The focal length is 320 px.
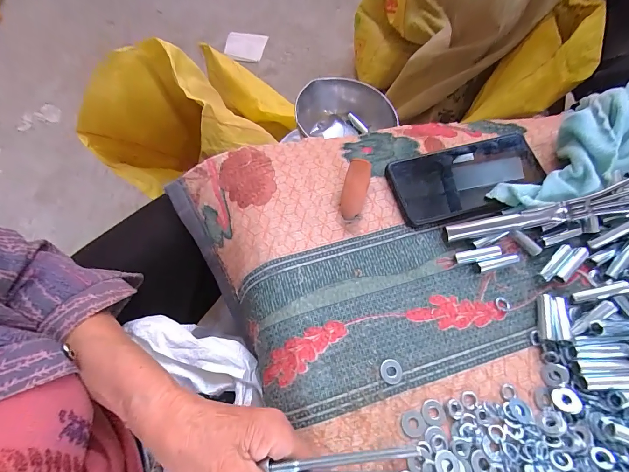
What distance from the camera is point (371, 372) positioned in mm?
269

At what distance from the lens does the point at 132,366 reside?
0.765ft

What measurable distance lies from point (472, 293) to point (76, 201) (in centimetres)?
94.2

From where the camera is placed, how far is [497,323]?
0.292 meters

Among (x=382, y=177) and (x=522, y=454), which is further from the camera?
(x=382, y=177)

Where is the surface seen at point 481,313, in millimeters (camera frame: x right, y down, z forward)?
(153, 71, 296)

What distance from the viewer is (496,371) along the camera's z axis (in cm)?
27.5

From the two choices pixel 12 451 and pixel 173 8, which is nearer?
pixel 12 451

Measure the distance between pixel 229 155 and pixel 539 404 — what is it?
0.377 metres

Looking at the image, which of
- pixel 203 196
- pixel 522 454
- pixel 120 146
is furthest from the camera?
pixel 120 146

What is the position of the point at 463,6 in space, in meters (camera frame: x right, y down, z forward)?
(0.303, -0.466, 0.655)

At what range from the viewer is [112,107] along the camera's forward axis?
57.0cm

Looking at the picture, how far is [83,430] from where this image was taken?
234mm

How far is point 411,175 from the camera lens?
32.9cm

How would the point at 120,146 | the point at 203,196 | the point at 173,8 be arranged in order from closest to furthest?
the point at 203,196 → the point at 120,146 → the point at 173,8

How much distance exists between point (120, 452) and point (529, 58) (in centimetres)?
80.9

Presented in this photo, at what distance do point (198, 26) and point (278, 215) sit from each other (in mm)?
1079

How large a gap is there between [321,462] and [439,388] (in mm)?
117

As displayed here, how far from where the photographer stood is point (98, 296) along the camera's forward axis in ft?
0.899

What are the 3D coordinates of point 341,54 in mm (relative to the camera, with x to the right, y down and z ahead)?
(89, -599, 1065)

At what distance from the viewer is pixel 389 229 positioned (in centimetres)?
32.1

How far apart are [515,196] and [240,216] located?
0.272 metres

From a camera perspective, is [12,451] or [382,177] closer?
[12,451]
